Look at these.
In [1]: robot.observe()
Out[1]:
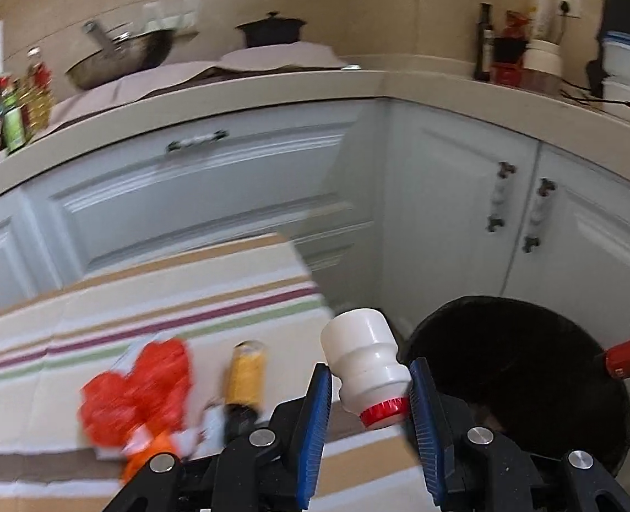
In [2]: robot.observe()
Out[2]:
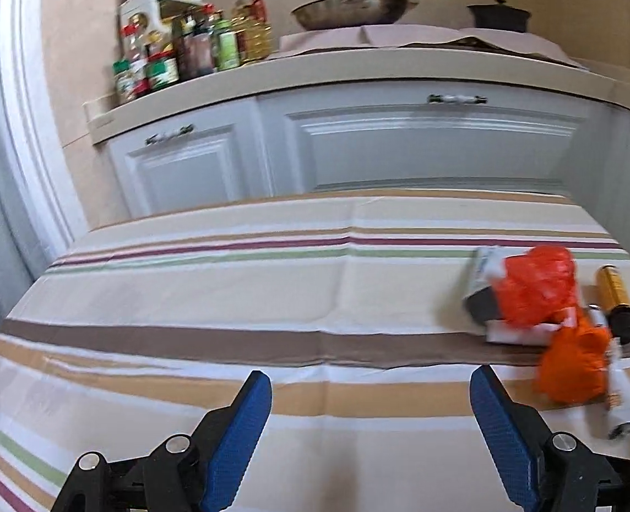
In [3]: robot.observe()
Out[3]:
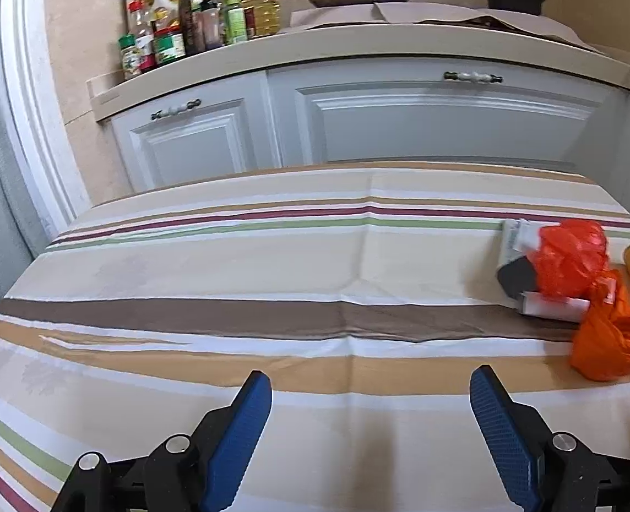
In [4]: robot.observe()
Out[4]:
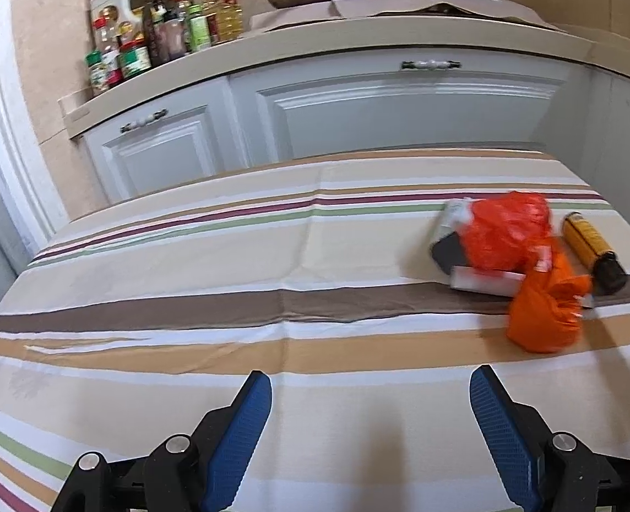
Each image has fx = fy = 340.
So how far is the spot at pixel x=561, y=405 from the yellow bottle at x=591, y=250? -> Approximately 4.6 inches
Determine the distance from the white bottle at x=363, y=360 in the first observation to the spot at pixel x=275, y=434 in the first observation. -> Approximately 1.6 inches
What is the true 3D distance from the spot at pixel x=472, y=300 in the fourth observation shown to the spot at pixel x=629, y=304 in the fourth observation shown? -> Approximately 4.6 inches
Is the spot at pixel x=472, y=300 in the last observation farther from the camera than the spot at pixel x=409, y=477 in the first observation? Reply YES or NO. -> YES
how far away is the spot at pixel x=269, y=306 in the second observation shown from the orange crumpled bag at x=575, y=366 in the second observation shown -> Approximately 8.3 inches
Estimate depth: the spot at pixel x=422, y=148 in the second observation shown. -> Approximately 25.7 inches
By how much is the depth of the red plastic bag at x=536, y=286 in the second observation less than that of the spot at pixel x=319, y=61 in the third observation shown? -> 15.9 inches
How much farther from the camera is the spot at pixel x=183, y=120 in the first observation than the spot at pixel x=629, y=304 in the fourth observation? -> 16.3 inches
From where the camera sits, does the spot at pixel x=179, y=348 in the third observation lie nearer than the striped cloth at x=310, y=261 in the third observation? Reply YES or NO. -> YES
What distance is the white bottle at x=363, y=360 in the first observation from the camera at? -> Approximately 4.2 inches
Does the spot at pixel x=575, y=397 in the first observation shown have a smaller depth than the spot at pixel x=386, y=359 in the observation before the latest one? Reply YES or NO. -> NO
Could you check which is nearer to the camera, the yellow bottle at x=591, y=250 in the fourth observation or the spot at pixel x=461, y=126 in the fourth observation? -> The yellow bottle at x=591, y=250 in the fourth observation
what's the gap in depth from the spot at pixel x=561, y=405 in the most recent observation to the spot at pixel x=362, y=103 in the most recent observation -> Approximately 20.0 inches
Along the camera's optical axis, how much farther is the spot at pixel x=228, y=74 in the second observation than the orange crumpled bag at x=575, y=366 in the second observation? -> Approximately 17.6 inches
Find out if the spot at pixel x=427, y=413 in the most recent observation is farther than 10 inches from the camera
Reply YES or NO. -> NO
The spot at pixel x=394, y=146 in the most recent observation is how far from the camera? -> Approximately 26.8 inches
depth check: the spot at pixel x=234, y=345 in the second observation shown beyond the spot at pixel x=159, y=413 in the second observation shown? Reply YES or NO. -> YES
